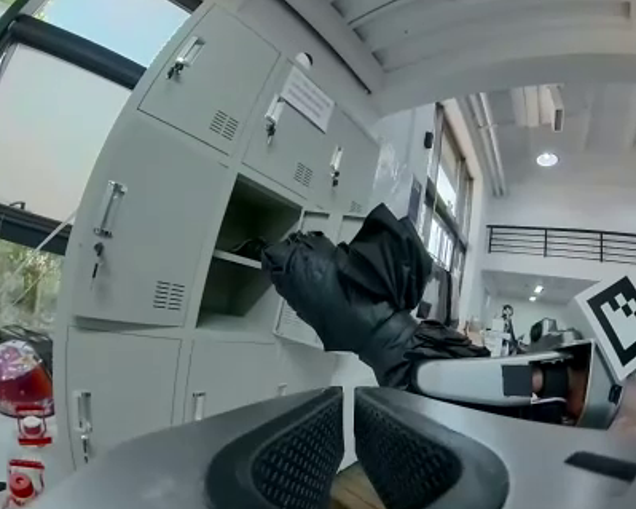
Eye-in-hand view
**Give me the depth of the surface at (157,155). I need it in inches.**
18.0 inches

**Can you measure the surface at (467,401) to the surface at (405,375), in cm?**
4.7 centimetres

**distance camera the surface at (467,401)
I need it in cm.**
12.1 centimetres

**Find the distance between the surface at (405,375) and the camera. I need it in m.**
0.155 metres

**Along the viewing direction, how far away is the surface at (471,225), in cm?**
542.7 centimetres

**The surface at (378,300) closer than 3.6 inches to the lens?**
No

